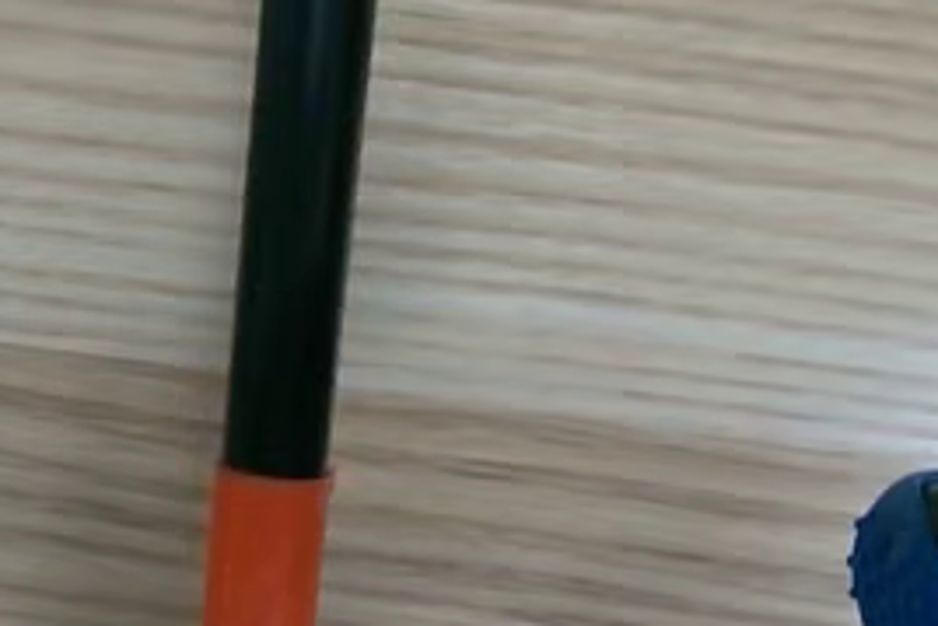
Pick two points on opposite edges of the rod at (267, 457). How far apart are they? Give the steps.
Physical span ≈ 1.1 cm
Edge pixels: (222, 453), (326, 464)
Span in pixels = √((326 − 222)² + (464 − 453)²) = 105 px
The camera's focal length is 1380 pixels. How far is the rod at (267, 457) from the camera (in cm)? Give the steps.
Distance from the camera = focal length × physical span ÷ span in pixels = 1380 × 1.1 ÷ 105 = 14.5 cm
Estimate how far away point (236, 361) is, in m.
0.142
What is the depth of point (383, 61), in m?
0.157
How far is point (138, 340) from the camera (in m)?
0.166
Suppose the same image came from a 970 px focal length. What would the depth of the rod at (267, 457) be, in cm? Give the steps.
Distance from the camera = focal length × physical span ÷ span in pixels = 970 × 1.1 ÷ 105 = 10.2 cm
